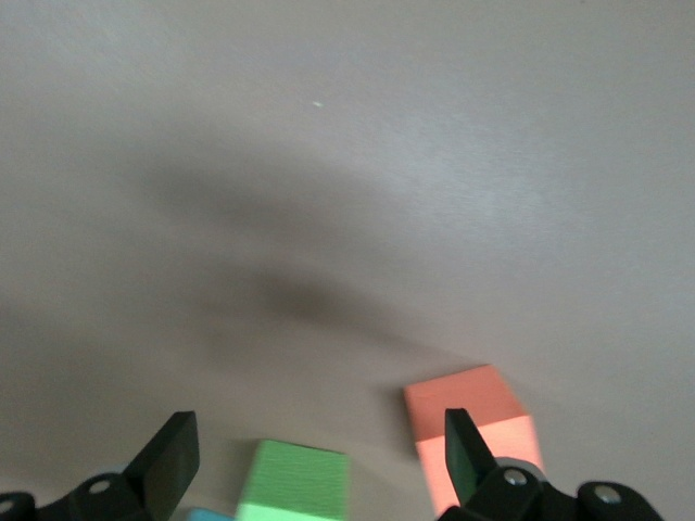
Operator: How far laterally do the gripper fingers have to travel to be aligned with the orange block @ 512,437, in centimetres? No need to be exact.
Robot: Right: 9 cm.
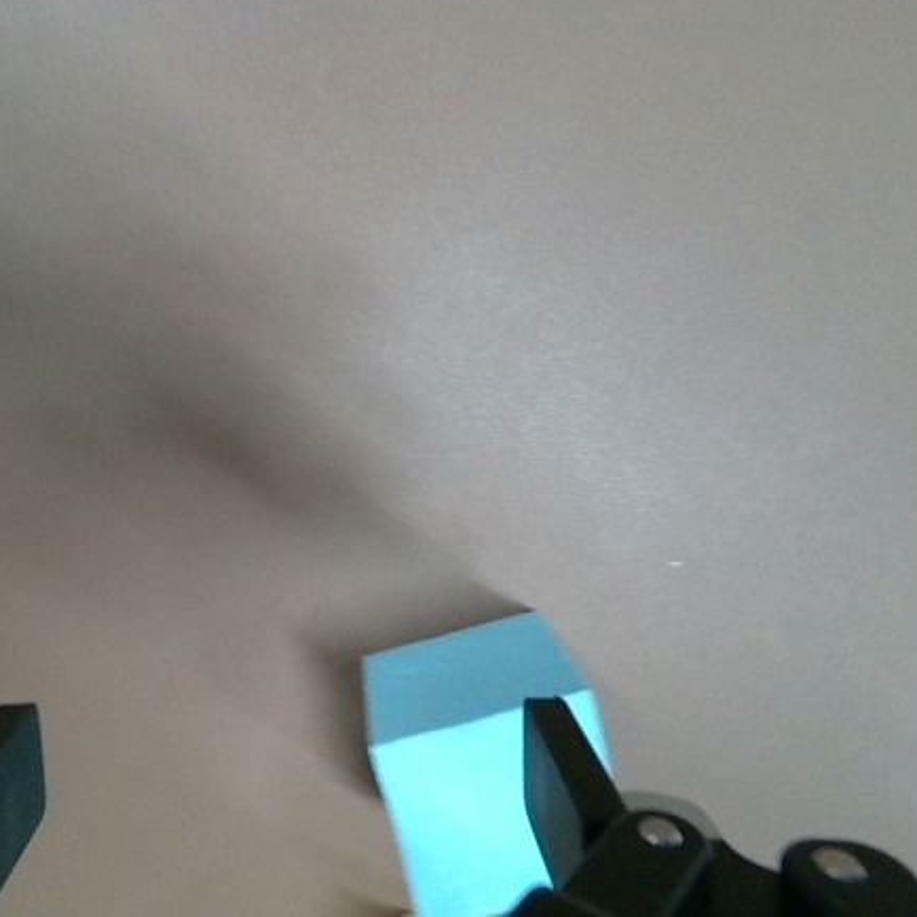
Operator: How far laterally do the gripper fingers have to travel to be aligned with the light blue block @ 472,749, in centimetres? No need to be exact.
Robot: Right: 5 cm.
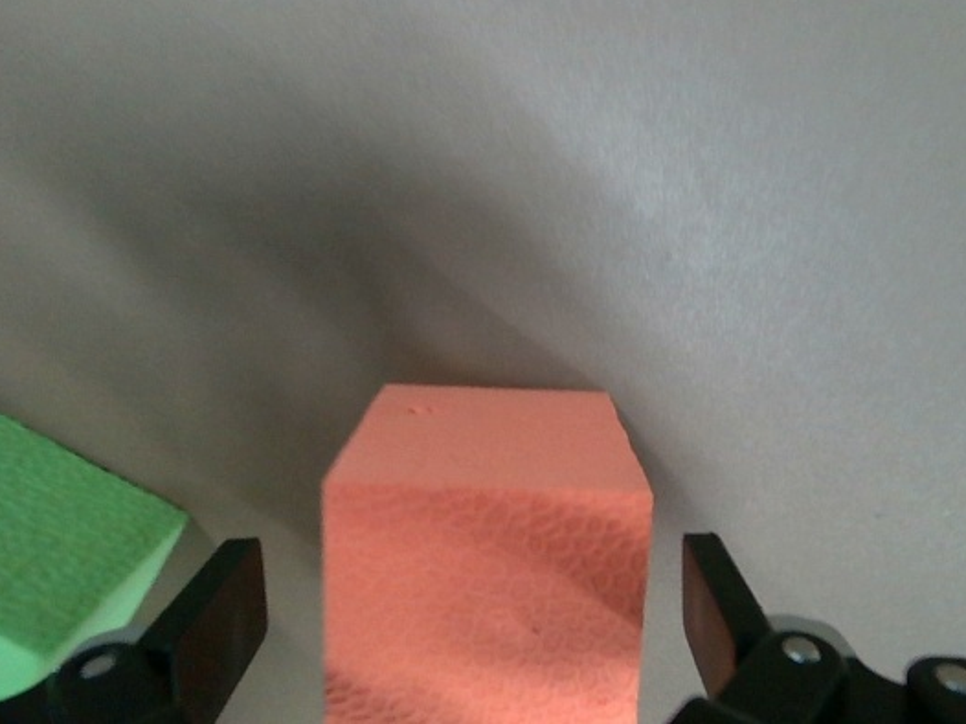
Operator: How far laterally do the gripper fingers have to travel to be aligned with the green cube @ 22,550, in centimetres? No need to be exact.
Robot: Left: 10 cm.
